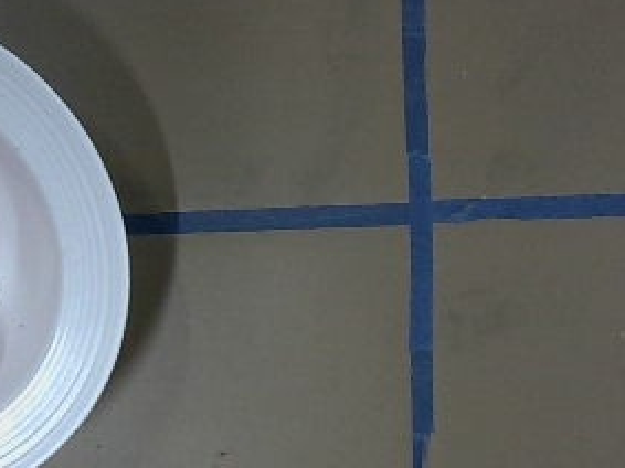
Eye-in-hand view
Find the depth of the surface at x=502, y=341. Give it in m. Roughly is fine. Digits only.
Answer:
0.46
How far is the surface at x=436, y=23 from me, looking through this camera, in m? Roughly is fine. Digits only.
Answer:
0.44
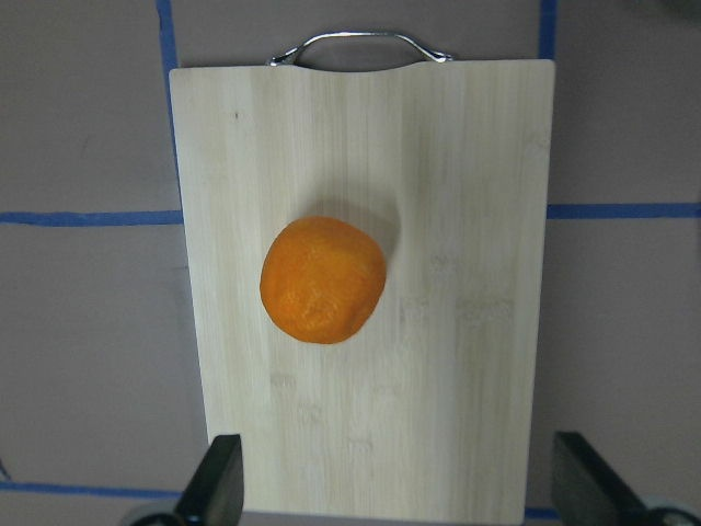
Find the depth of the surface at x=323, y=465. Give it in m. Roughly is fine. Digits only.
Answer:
0.39
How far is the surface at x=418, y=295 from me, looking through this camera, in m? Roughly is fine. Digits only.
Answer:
0.34
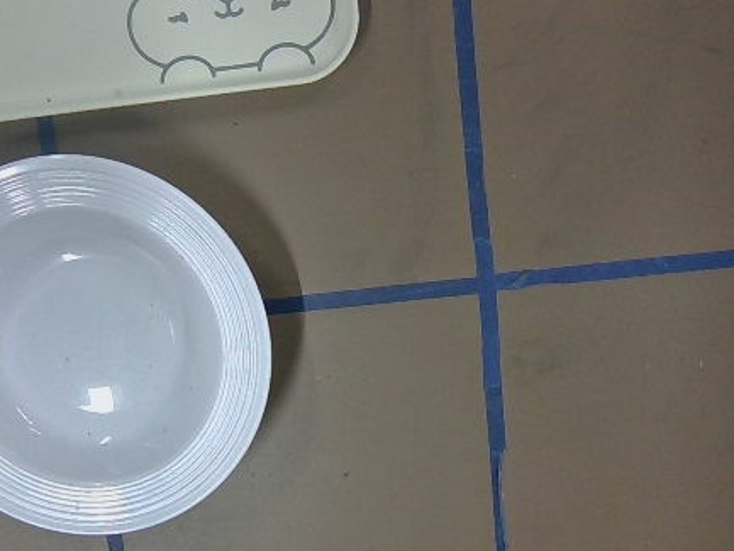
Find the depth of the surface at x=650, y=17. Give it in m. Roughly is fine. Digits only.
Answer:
0.44
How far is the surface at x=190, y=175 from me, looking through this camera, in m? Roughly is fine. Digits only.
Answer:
0.45
